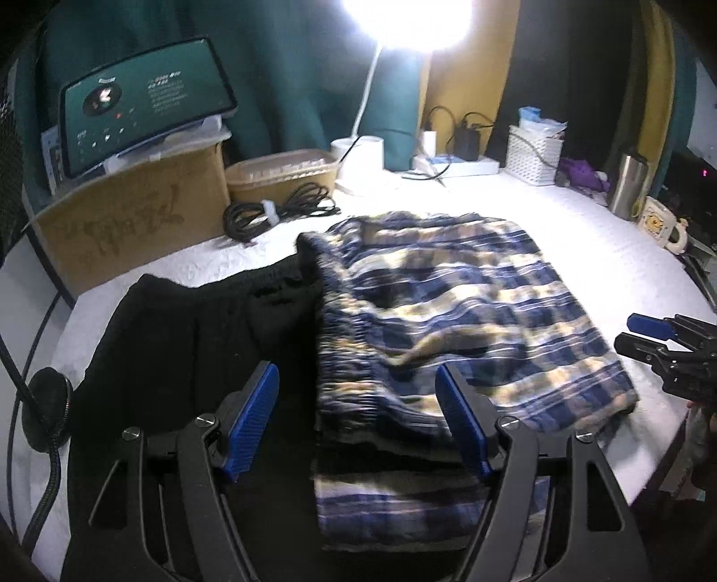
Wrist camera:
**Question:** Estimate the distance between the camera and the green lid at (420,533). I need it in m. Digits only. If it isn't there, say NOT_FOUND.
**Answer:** NOT_FOUND

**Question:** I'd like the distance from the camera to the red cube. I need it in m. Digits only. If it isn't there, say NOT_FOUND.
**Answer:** NOT_FOUND

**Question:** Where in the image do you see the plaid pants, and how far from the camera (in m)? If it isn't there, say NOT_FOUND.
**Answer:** (457,305), 0.175 meters

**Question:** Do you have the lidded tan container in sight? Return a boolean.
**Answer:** true

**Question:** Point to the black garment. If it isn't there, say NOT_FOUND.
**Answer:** (188,340)

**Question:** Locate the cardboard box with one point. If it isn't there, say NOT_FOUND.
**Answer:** (135,215)

